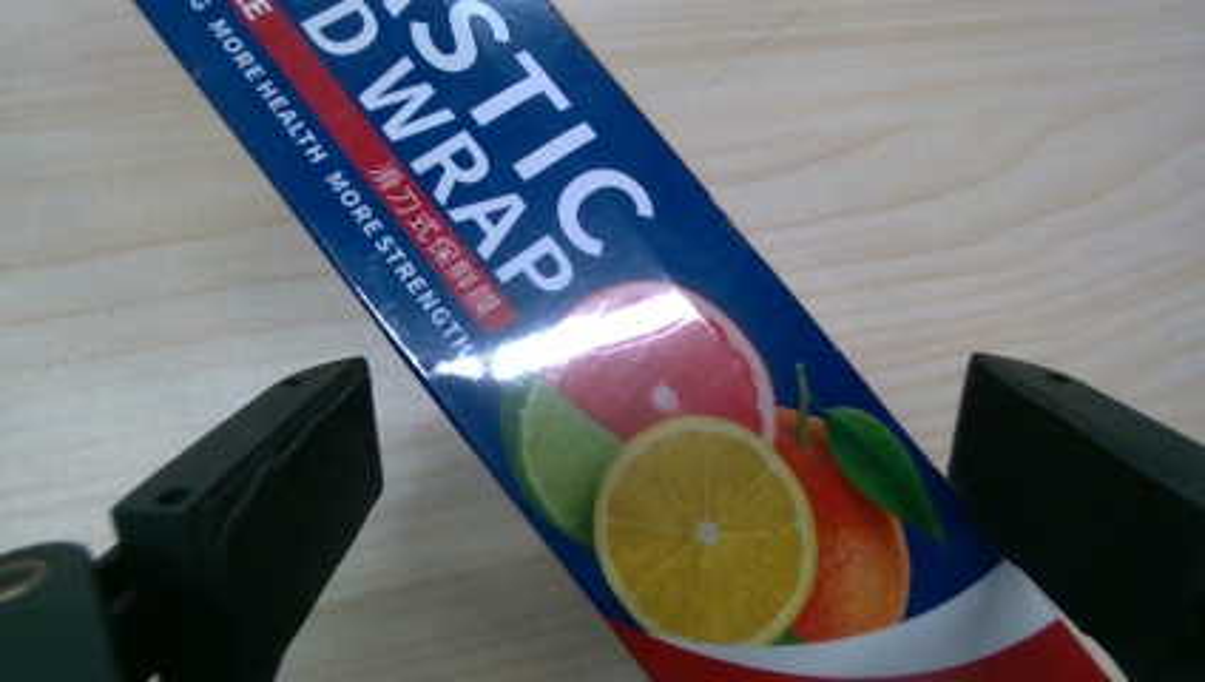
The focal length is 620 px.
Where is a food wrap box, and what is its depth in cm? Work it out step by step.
Pixel: (714, 473)
Edge pixels: (480, 455), (741, 240)
Size in pixels = √((741 - 480)² + (455 - 240)²) = 338 px
True size ≈ 4.9 cm
Depth = focal length · true size / size in pixels = 620 · 4.9 / 338 = 9.0 cm
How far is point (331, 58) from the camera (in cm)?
8.9
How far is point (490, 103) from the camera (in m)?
0.092
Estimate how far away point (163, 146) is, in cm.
13.3
